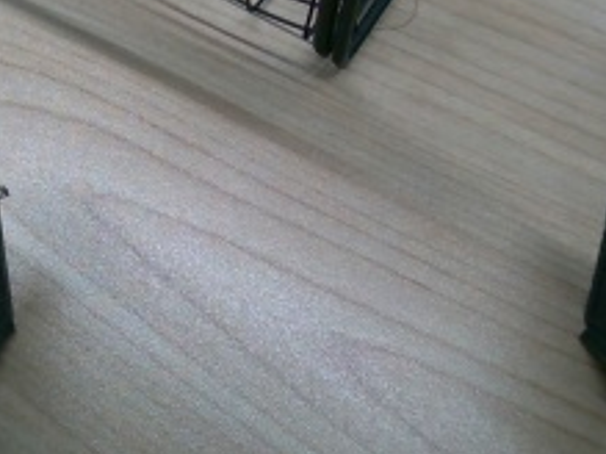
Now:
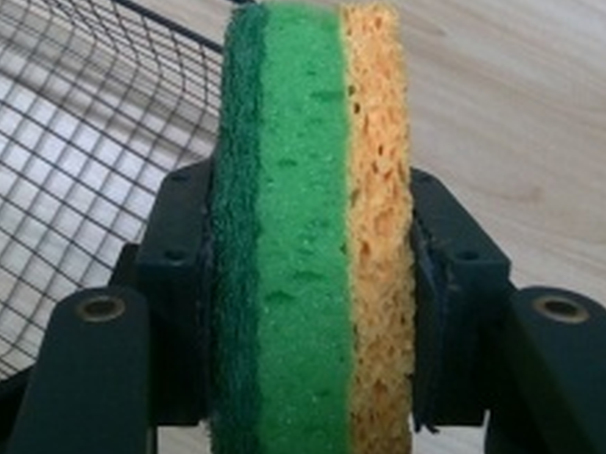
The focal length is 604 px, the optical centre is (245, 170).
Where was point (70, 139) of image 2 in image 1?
out of view
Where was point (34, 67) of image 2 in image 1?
out of view
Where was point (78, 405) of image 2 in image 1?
on the gripper
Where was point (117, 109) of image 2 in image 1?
out of view
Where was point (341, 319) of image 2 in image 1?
out of view
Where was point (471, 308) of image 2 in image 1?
on the gripper
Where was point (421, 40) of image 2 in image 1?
out of view
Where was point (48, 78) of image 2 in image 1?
out of view
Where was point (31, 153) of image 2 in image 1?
out of view
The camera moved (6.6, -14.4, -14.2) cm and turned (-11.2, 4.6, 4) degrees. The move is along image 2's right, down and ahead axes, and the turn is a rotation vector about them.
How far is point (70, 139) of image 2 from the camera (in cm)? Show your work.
Same point in image 1: out of view, so can't triangulate
Estimated depth ≈ 28.4 cm
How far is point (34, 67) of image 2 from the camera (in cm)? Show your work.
Same point in image 1: out of view, so can't triangulate
Estimated depth ≈ 29.3 cm
